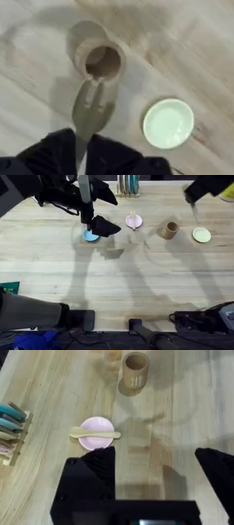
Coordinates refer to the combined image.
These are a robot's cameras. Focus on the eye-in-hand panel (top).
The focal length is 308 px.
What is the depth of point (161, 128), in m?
0.47
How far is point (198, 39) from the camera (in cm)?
44.0
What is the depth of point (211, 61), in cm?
45.4
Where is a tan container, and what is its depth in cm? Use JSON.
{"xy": [99, 56], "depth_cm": 39.9}
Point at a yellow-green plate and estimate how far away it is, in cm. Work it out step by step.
Location: (168, 123)
Opposite edges: (140, 123), (193, 123)
Span in the image = 193 - 140 = 53 px
Real span ≈ 8.4 cm
Depth = focal length * real span / span in the image = 308 * 8.4 / 53 = 48.8 cm
